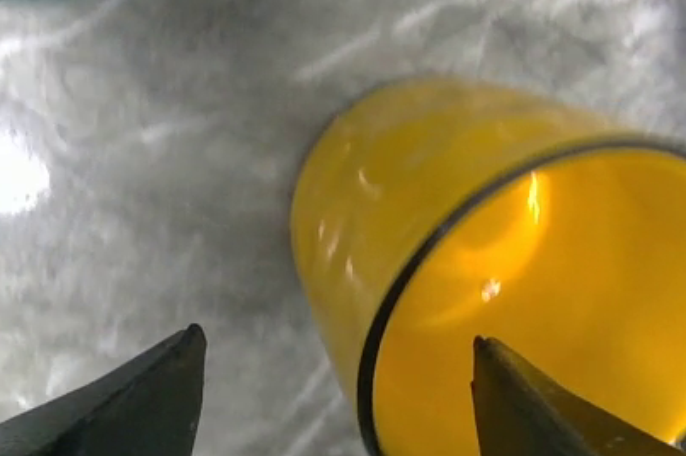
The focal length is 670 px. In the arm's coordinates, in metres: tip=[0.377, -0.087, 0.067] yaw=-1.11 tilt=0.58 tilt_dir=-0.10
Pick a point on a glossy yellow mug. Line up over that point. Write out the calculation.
Glossy yellow mug: at (503, 317)
Going straight down, the gripper lands at: (337, 348)
Offset right in the picture ≈ 0.062 m
Offset up in the picture ≈ -0.017 m, ignoring height (the point only appears above the landing spot because of the viewpoint)
Picture right, in the arm's axes = (cos(yaw), sin(yaw)) = (cos(-1.11), sin(-1.11)) = (0.445, -0.896)
Picture up, in the arm's axes = (-sin(yaw), cos(yaw)) = (0.896, 0.445)
Move = offset right * picture right + offset up * picture up = 0.062 * (0.445, -0.896) + (-0.017) * (0.896, 0.445) = (0.012, -0.063) m
New position = tip + move = (0.377, -0.087) + (0.012, -0.063) = (0.389, -0.150) m
Distance to move = sqrt(0.012^2 + (-0.063)^2) = 0.064 m
Already lined up (within 0.02 m)? 0.064 >= 0.02, so no
